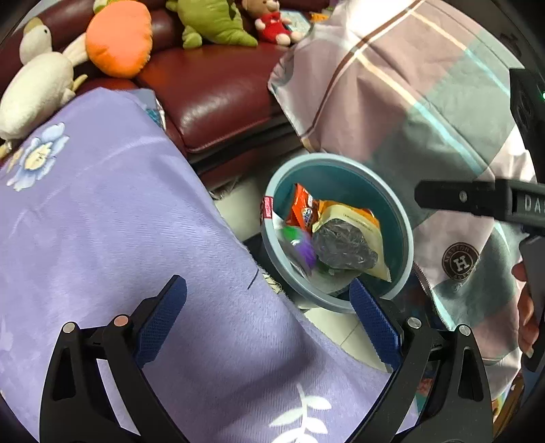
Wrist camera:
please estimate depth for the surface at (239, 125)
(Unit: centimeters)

43.1 centimeters.

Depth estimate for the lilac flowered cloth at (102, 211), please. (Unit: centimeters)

14.1 centimeters.

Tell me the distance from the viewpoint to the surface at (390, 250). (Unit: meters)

0.298 meters.

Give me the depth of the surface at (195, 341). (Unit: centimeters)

11.5 centimeters.

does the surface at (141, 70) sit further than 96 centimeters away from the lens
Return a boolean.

False

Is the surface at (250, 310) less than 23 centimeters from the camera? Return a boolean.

True

